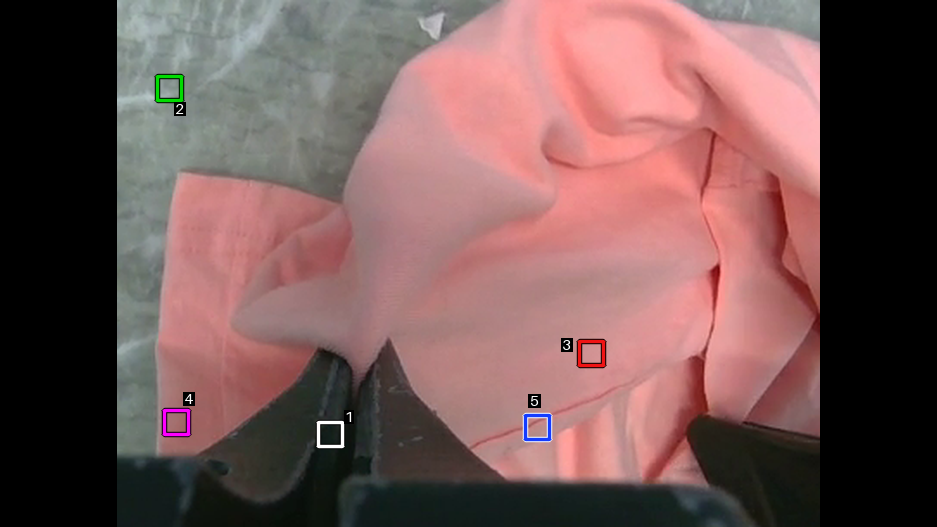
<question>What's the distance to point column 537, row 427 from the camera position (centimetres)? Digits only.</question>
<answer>26.4</answer>
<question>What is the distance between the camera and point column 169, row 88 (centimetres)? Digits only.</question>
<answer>19.8</answer>
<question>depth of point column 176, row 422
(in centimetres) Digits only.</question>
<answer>19.6</answer>
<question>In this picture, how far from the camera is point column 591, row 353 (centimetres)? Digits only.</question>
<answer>27.3</answer>
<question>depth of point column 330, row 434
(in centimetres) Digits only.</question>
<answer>8.8</answer>
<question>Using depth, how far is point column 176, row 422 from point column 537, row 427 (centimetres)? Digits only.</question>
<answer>13.4</answer>
